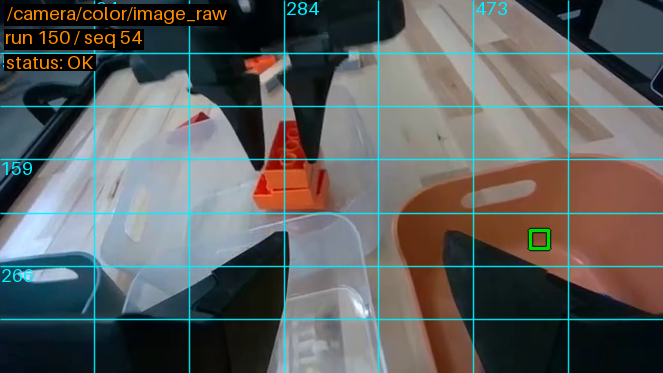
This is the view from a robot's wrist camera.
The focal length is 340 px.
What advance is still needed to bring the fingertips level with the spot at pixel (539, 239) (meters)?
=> 0.112 m
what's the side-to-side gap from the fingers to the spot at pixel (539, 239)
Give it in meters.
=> right: 0.133 m
